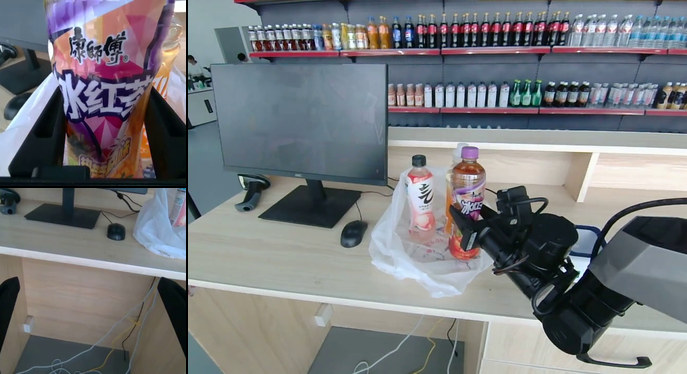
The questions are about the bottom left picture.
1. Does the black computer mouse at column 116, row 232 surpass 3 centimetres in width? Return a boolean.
true
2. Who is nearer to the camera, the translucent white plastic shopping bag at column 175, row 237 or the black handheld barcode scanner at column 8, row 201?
the translucent white plastic shopping bag
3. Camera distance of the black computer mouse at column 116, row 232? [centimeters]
50.7 centimetres
